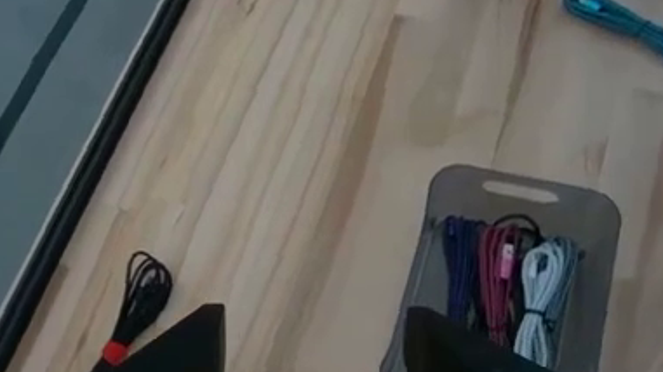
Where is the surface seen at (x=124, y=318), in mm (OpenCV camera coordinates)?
(-197, 126, 511)

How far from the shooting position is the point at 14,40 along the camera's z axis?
2.055 m

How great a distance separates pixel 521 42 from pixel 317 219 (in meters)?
0.284

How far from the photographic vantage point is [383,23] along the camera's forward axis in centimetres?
65.4

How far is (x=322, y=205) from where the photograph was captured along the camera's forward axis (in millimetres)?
558

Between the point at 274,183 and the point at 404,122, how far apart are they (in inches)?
5.75

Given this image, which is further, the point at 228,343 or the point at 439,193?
the point at 439,193

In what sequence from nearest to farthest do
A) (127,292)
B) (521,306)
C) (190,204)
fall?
(521,306), (127,292), (190,204)

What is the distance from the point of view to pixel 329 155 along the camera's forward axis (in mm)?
584

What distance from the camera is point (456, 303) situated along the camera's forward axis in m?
0.486

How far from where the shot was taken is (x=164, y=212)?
57.4 cm

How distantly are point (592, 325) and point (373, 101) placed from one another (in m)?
0.296

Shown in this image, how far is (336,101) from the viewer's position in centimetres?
61.3

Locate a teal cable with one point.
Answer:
(646, 28)

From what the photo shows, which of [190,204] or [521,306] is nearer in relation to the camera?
[521,306]

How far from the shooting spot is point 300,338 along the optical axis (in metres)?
0.500

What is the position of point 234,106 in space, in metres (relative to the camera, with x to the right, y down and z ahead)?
(-0.109, -0.087, 0.627)

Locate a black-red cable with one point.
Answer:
(134, 298)
